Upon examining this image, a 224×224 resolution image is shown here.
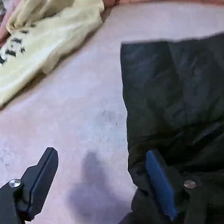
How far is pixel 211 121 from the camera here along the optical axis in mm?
121

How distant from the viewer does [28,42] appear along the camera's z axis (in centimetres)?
31.3

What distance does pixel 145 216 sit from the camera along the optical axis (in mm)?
100

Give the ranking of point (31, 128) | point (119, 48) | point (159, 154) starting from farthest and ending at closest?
point (119, 48) → point (31, 128) → point (159, 154)

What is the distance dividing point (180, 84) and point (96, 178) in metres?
0.122

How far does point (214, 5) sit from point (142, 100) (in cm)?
36.8

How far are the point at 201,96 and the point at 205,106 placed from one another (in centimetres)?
1.2

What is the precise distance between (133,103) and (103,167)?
0.066 metres

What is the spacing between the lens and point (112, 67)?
24.4 cm

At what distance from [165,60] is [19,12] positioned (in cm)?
40.2

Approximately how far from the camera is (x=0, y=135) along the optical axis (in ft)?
0.751

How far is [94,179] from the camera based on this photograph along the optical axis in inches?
5.58

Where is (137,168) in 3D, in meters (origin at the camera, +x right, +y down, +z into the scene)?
(0.020, 0.044, 0.124)

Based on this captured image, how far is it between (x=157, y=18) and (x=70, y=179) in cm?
34.7

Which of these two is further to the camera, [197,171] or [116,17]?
[116,17]

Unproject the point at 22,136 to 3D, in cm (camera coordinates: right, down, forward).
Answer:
(-12.7, 3.6, 21.0)

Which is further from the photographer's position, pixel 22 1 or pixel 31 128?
pixel 22 1

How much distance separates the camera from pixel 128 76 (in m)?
0.191

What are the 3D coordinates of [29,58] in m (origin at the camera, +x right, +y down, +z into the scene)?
(-0.166, -0.109, 0.297)

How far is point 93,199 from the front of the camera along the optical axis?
12.9cm

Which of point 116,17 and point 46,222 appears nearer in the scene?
point 46,222

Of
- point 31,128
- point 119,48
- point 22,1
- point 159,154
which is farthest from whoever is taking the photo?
point 22,1

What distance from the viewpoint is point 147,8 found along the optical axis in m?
0.376
